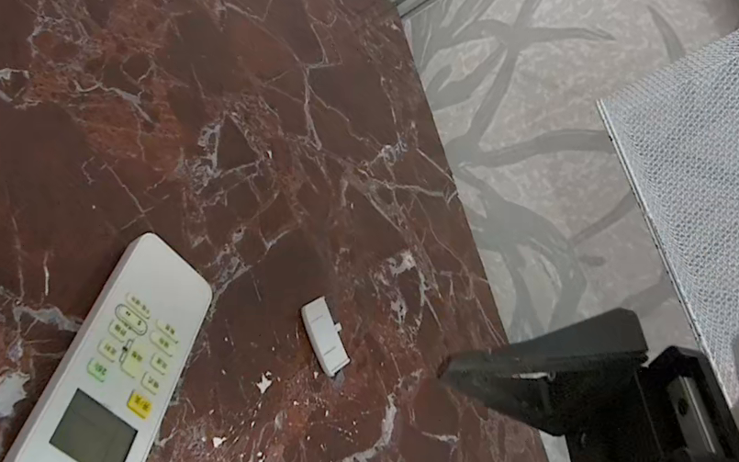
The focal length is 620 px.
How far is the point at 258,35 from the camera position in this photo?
0.517 meters

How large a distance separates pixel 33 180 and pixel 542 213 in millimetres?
598

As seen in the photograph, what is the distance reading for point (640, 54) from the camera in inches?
27.79

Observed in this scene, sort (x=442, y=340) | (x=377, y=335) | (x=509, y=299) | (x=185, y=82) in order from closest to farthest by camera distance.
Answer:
(x=185, y=82) < (x=377, y=335) < (x=442, y=340) < (x=509, y=299)

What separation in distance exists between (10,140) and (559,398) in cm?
28.4

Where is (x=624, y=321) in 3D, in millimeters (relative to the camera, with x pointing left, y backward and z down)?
(-102, -255, 32)

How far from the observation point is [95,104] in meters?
0.355

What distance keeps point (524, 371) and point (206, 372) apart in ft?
0.645

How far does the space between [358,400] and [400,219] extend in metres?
0.197

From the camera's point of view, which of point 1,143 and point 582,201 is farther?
point 582,201

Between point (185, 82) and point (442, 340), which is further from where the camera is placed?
point (442, 340)

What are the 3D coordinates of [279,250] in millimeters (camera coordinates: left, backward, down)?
(65, -450, 11)

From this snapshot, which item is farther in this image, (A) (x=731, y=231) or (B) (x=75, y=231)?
(A) (x=731, y=231)

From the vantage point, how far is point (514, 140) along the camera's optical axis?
30.82 inches

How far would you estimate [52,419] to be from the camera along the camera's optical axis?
0.877ft

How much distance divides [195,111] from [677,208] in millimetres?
499

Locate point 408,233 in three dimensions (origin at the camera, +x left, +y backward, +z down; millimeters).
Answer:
(-38, -619, 0)

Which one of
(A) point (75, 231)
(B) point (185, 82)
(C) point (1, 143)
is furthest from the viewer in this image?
(B) point (185, 82)

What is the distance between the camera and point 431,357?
1.893 feet

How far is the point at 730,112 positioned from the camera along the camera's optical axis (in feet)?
1.966

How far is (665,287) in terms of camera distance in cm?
70.4

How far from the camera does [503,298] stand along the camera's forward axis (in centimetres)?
79.3

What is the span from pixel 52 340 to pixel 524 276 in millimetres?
593
